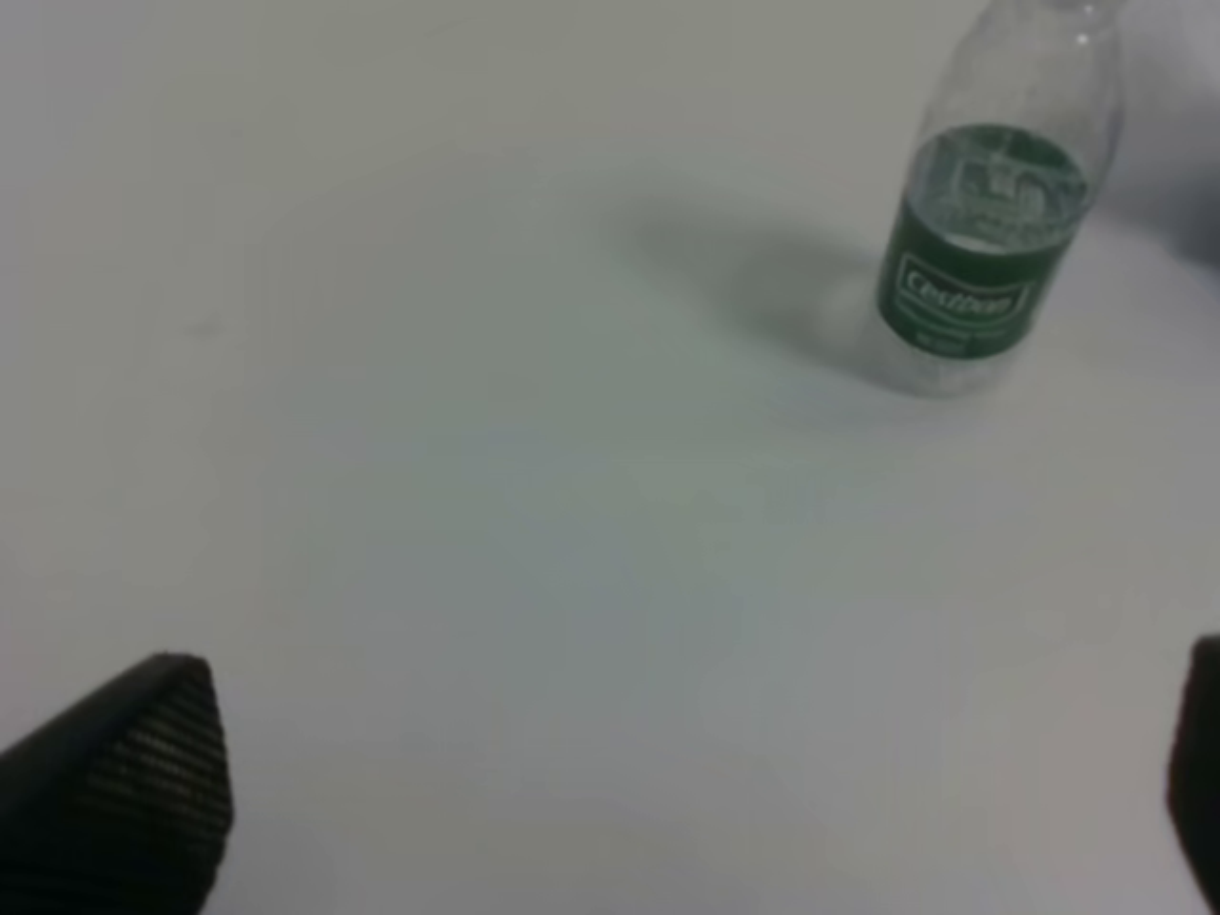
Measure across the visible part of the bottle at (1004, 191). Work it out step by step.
Actual size ≈ 5.4 cm
Edges: (913, 161), (1083, 218)
Size in pixels = √((1083 − 913)² + (218 − 161)²) = 179 px
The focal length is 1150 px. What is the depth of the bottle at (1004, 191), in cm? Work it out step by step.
Distance from the camera = focal length × actual size / size in pixels = 1150 × 5.4 / 179 = 34.7 cm
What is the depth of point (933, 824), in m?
0.330
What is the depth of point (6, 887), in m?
0.091
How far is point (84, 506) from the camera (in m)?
0.390
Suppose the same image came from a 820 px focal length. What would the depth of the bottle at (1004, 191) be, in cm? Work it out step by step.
Distance from the camera = focal length × actual size / size in pixels = 820 × 5.4 / 179 = 24.7 cm
